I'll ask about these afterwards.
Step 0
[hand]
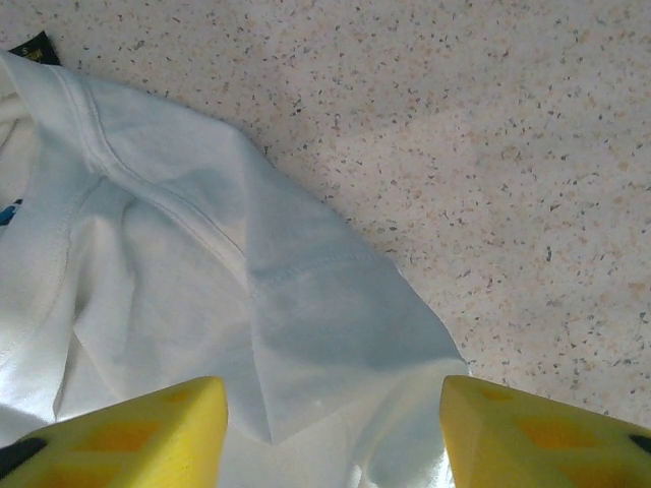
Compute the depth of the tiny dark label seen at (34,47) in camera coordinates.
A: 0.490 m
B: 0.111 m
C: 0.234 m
C
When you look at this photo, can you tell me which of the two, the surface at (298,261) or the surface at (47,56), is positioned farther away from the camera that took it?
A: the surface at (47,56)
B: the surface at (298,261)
A
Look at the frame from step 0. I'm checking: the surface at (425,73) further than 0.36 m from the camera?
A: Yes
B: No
B
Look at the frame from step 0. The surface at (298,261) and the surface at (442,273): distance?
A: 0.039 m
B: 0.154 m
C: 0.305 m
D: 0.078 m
D
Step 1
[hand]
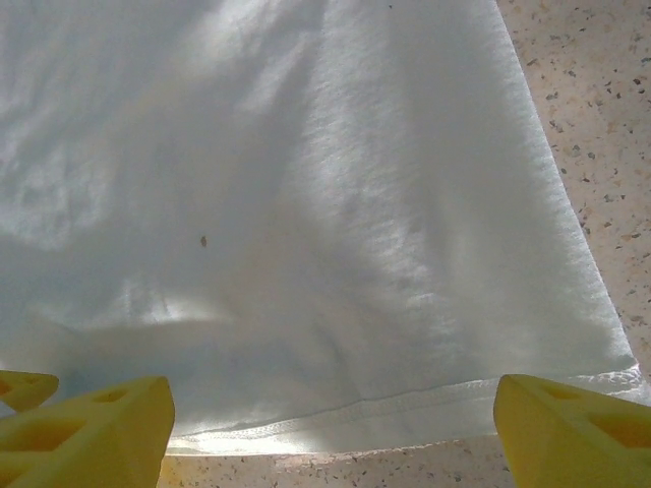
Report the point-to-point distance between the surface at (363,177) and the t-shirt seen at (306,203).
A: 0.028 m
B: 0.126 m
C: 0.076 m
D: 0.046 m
A
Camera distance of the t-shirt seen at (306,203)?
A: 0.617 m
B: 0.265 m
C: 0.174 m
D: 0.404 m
C
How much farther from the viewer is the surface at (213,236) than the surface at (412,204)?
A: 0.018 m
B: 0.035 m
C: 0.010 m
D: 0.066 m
B
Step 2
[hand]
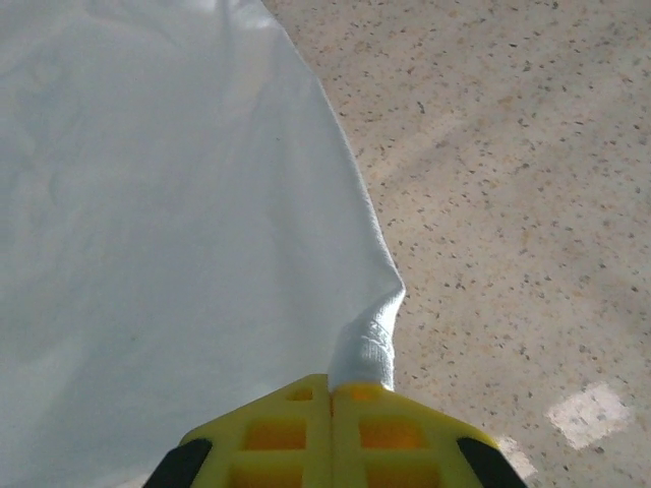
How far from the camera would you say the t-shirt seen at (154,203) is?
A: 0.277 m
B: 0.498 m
A
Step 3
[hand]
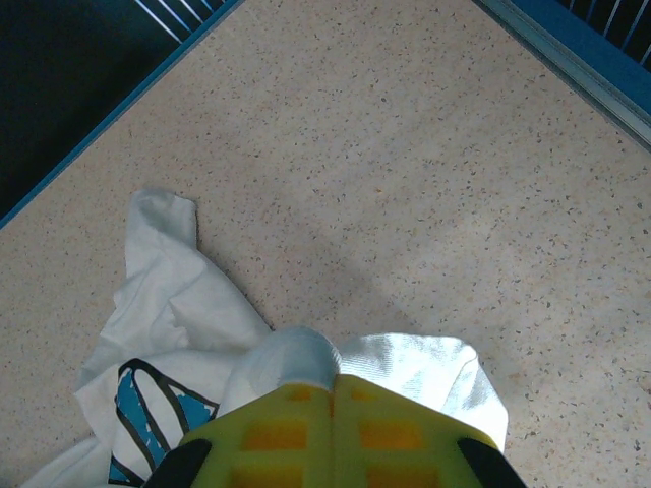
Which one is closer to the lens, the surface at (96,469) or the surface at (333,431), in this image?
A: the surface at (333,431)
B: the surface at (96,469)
A
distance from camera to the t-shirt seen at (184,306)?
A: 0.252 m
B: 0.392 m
B
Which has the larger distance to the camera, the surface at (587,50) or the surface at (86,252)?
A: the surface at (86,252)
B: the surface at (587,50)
A
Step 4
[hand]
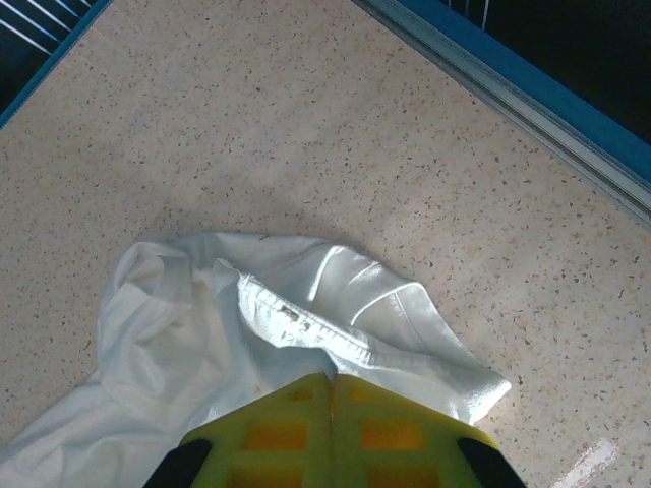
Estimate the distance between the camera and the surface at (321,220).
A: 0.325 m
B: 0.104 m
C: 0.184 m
A
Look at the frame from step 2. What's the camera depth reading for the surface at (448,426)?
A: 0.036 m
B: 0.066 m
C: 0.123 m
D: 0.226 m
B
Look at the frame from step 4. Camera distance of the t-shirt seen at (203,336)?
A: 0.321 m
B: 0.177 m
A
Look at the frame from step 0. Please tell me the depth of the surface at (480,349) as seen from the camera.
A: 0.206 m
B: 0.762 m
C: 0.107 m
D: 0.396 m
A
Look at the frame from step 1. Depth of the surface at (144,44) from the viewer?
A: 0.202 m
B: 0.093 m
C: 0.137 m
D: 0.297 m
A
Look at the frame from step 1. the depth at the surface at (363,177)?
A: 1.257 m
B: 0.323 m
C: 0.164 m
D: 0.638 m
C
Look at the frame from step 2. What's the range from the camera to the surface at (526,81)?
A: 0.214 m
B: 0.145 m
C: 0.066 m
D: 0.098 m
A
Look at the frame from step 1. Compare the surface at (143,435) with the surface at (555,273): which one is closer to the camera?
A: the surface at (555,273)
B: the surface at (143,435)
B
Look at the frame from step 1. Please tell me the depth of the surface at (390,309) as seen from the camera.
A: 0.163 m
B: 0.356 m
A
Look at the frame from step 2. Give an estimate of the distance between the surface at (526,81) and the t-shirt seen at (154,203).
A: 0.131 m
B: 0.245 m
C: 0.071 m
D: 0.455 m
B
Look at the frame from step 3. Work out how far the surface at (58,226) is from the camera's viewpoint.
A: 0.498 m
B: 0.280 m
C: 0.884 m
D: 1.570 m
A
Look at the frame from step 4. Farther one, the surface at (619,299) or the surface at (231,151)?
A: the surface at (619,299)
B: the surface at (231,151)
B
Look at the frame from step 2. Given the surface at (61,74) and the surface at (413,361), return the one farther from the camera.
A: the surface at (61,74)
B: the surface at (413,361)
A
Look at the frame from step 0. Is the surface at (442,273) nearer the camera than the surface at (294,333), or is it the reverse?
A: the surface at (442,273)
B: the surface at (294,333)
B
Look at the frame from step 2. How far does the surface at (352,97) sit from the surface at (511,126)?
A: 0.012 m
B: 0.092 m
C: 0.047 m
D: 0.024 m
B
